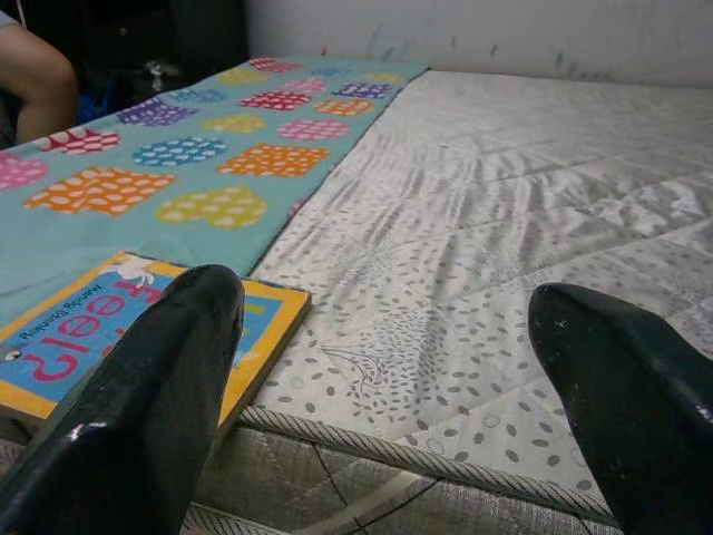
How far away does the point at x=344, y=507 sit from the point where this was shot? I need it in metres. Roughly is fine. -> 0.26m.
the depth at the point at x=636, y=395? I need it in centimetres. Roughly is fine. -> 7cm.
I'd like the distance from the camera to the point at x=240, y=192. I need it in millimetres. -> 580mm.
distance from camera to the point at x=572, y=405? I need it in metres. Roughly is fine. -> 0.08m.
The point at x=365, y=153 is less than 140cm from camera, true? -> Yes.
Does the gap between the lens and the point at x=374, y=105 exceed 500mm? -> Yes.
